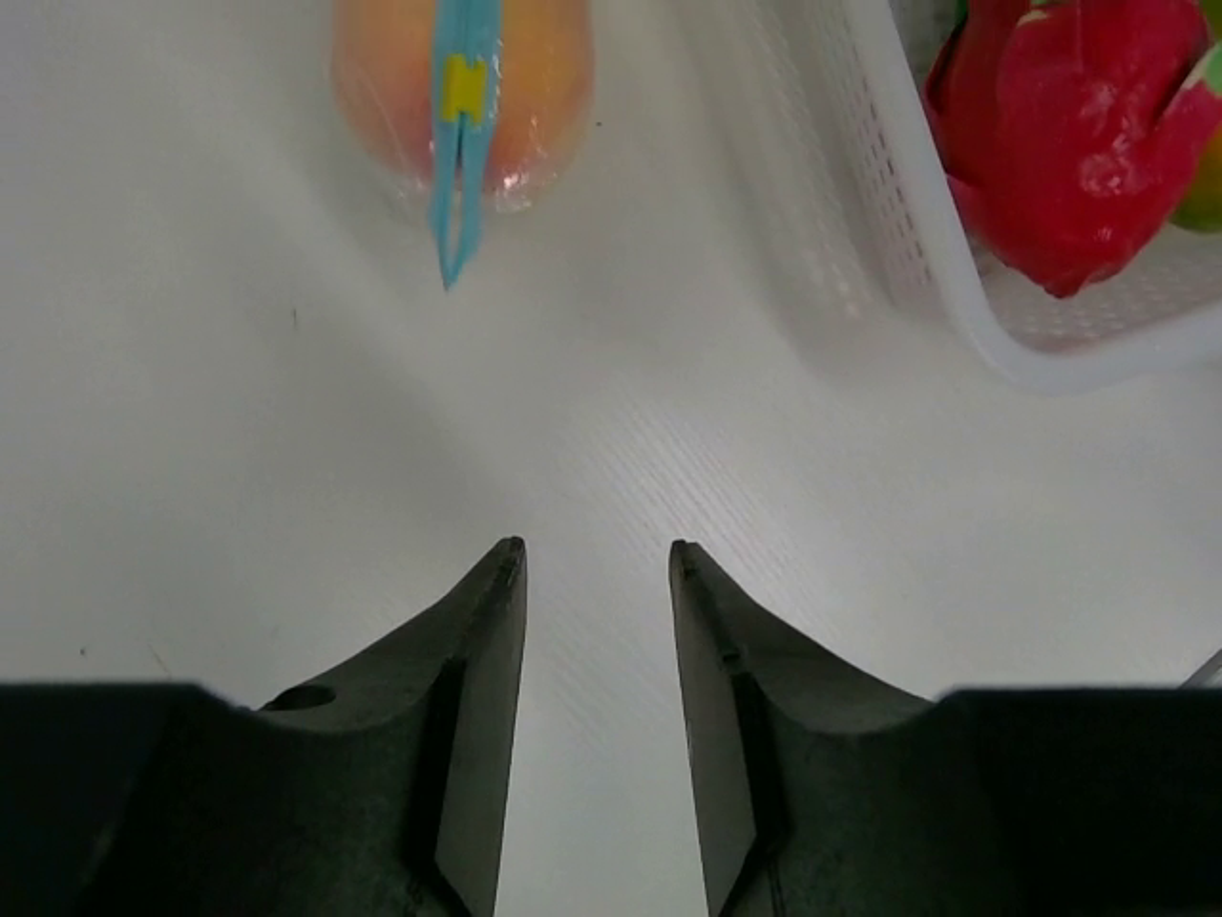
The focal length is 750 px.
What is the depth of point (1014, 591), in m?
0.346
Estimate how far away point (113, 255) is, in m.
0.297
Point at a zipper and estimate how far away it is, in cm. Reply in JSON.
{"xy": [464, 33], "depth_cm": 16.5}
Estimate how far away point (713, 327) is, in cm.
32.7
